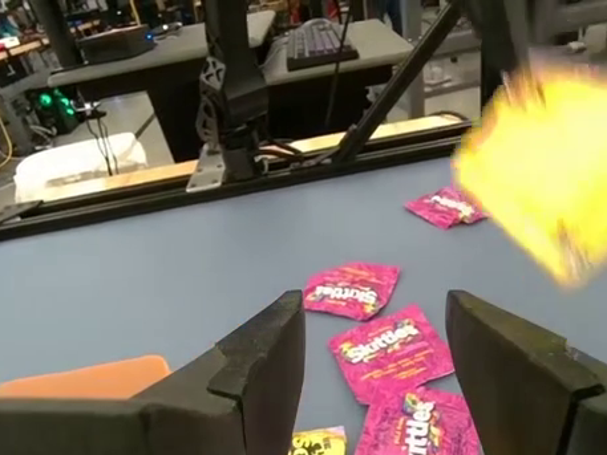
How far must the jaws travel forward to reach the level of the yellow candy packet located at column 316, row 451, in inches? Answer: 3.8 in.
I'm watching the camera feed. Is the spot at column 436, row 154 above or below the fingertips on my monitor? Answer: Above.
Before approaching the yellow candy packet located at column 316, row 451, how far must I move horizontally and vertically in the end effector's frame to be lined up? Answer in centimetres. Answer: 2.2 cm left, 14.4 cm down.
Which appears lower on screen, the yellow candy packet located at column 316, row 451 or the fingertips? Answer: The yellow candy packet located at column 316, row 451.
